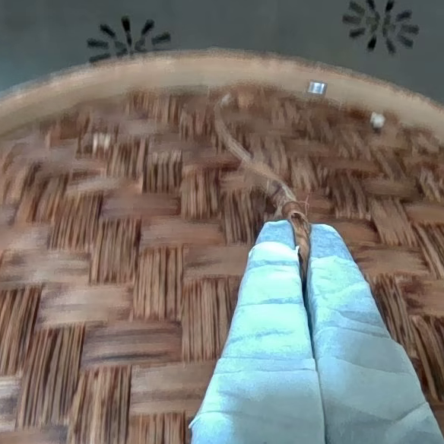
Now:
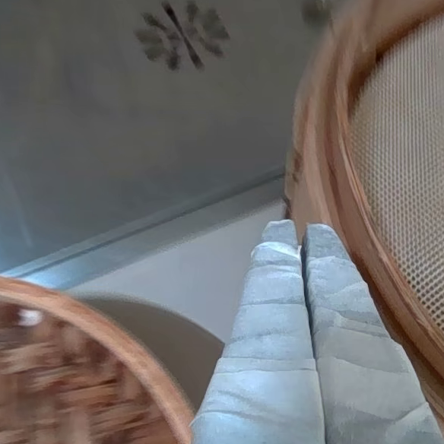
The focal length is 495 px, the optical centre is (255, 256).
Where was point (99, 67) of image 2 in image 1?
[309, 35]
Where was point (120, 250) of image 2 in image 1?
hidden
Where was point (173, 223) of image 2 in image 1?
hidden
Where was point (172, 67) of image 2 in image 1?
[370, 47]
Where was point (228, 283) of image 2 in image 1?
hidden
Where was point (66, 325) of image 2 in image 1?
hidden
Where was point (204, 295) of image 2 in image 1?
hidden
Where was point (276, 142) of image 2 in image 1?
out of view
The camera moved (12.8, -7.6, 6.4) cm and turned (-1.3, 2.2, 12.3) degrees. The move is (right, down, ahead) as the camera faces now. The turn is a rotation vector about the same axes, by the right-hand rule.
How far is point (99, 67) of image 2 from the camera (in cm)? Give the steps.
Same point in image 1: (309, 35)
Lens distortion: small
Corrected for the turn = (309, 35) rotated by (1.3, -2.2, -12.3) degrees = (241, 17)
Shift in x = 241 - 99 = 142 px
Pixels from centre = 241 - 255 = -14 px
Depth = (focal length * move right - pixels from centre * move ahead) / shift = (495 * 12.8 - (-14) * 6.4) / 142 = (6336 - (-89.6)) / 142 = 6425.6 / 142 = 45.3 cm
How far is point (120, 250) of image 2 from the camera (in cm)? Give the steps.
Same point in image 1: hidden, so can't triangulate
Depth ~ 36.8 cm
